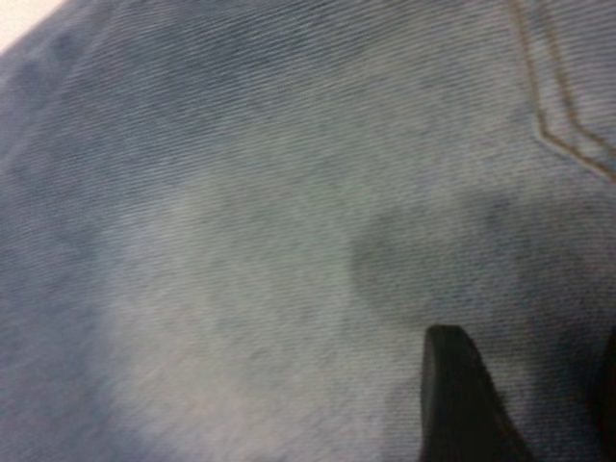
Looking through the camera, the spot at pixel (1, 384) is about 17.2 cm away.
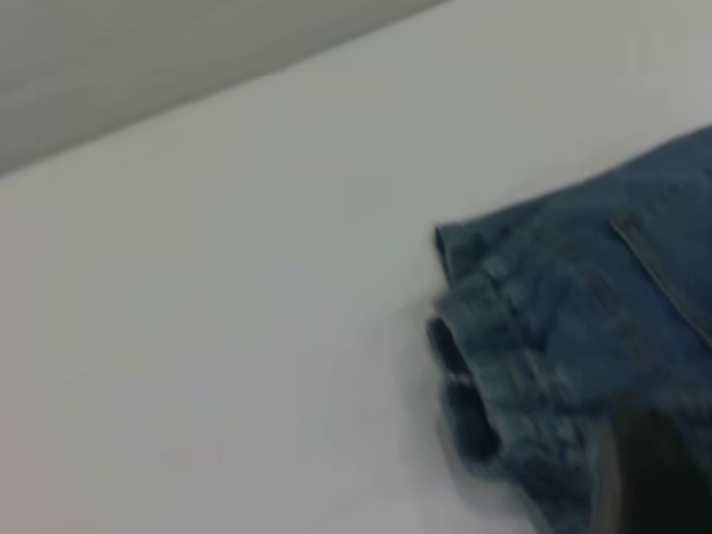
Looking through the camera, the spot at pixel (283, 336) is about 60.9 cm away.
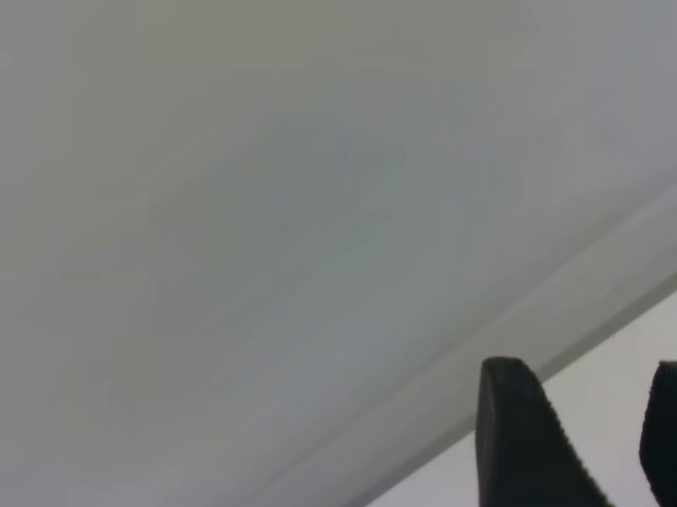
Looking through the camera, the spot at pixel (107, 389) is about 46.2 cm away.
